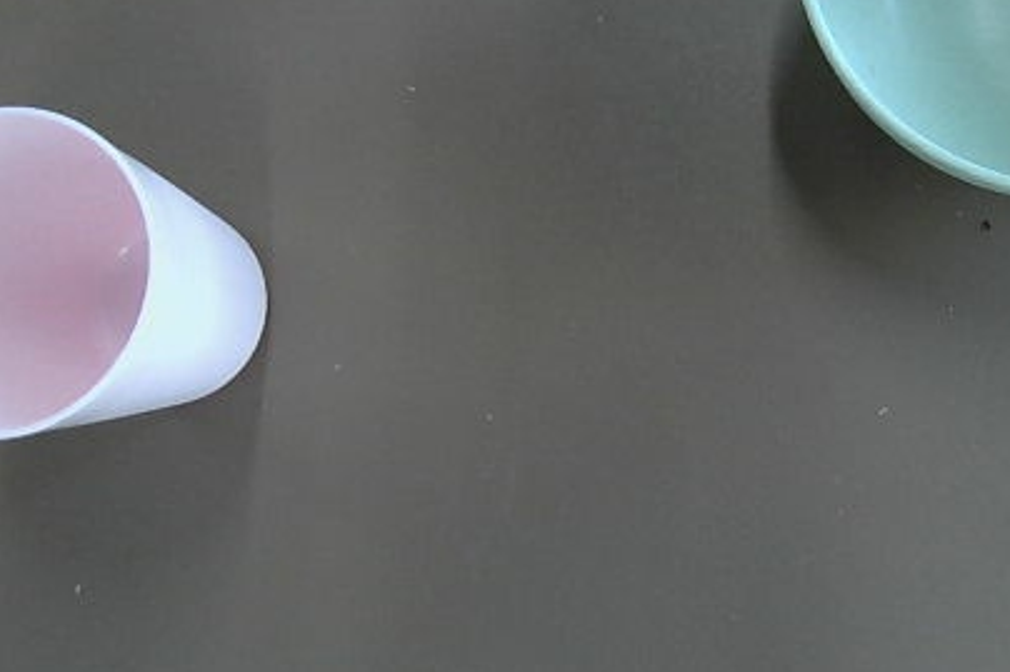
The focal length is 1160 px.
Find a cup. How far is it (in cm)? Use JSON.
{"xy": [38, 286], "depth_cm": 32.2}
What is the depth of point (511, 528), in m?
0.325
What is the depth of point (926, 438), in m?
0.314
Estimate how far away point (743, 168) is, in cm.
32.7
